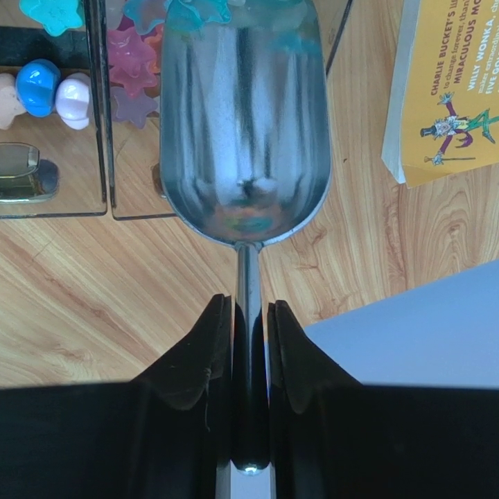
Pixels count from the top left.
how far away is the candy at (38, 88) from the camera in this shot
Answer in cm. roughly 18.2 cm
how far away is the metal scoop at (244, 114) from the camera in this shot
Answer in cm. roughly 12.0 cm
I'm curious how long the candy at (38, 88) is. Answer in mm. roughly 24 mm
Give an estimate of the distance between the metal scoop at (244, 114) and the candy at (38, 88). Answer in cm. roughly 11.1 cm
